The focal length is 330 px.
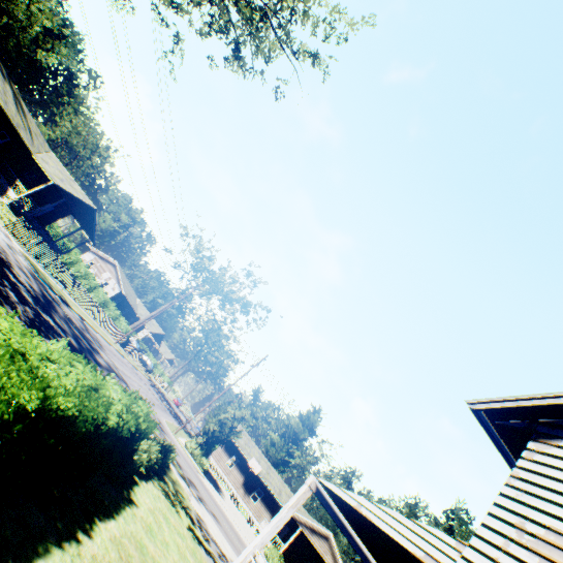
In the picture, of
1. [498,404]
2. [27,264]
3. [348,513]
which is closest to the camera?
[498,404]

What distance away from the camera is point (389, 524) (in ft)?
24.2

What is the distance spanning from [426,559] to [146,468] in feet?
33.3

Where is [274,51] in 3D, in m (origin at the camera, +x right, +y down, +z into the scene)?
(-0.55, -15.87, 22.48)

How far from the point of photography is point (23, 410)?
3429 millimetres

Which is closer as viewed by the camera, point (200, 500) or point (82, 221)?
point (200, 500)

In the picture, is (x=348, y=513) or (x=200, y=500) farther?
(x=200, y=500)

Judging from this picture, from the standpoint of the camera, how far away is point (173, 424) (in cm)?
3676

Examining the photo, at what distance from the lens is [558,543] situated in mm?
5380

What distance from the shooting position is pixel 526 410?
7.53 m

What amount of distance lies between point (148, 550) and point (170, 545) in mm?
2206

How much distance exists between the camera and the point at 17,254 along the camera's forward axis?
59.1ft

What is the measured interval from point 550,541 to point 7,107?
41.2 metres

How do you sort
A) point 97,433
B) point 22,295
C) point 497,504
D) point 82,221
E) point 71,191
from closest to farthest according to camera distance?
1. point 97,433
2. point 497,504
3. point 22,295
4. point 71,191
5. point 82,221

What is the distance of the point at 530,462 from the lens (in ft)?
22.2

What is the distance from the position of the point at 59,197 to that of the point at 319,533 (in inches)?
1936

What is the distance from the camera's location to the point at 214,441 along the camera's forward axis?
35986 millimetres

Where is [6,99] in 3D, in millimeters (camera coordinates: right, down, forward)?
(-24551, -16209, 28491)

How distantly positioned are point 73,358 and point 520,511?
816 centimetres

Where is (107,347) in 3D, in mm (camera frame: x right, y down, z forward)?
(-15478, 5865, 29031)

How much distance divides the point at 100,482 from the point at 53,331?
8.58 metres

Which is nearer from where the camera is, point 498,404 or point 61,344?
point 61,344

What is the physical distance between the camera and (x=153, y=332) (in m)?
64.5
